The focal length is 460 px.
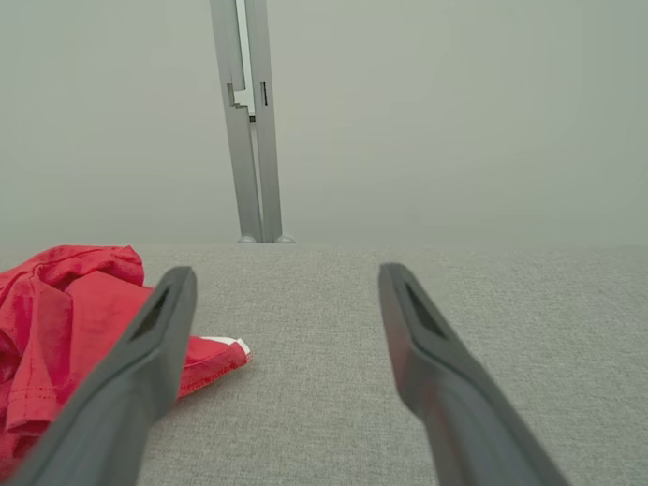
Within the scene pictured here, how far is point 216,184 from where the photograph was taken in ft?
2.538

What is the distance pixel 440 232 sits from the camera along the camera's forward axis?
776mm

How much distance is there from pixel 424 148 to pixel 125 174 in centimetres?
49.9

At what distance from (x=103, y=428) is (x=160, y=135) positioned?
0.746 m

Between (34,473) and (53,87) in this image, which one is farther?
(53,87)

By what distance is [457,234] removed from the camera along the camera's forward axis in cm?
77.5

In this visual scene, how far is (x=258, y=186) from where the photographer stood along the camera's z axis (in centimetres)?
77.2

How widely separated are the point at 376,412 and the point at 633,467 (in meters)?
0.128

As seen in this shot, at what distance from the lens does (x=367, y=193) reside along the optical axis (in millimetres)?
761

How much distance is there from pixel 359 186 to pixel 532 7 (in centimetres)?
33.0

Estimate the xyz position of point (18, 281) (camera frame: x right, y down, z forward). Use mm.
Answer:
(-169, 21, 239)

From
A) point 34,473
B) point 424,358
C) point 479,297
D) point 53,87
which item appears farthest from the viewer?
point 53,87

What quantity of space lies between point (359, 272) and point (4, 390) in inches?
11.34

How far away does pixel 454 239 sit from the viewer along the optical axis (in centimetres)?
78.0

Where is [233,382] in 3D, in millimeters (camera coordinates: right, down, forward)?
(-58, 90, 295)

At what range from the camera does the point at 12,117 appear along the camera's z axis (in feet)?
2.447

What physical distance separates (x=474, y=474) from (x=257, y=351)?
0.878 ft

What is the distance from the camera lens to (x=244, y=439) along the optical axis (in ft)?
0.844

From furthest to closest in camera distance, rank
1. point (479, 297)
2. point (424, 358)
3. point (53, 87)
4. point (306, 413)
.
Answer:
point (53, 87) > point (479, 297) > point (306, 413) > point (424, 358)

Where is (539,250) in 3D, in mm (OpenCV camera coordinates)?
(202, 7, 464)

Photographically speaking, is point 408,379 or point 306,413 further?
point 306,413

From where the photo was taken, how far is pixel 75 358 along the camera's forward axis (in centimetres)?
23.4
